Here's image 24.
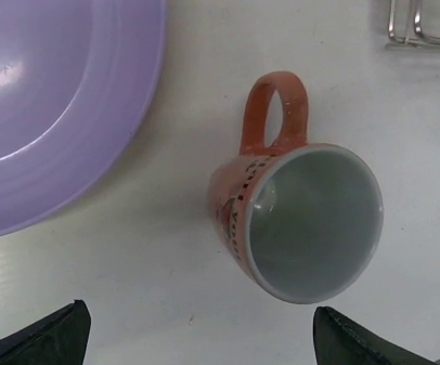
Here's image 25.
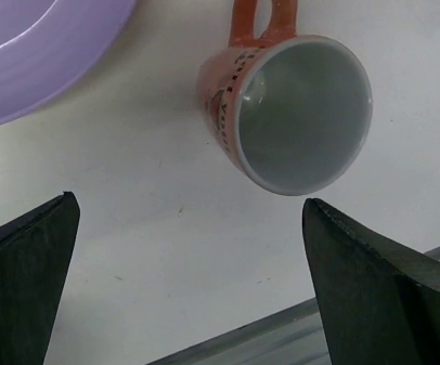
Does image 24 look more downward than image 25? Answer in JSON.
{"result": "no"}

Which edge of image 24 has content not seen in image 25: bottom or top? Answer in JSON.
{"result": "top"}

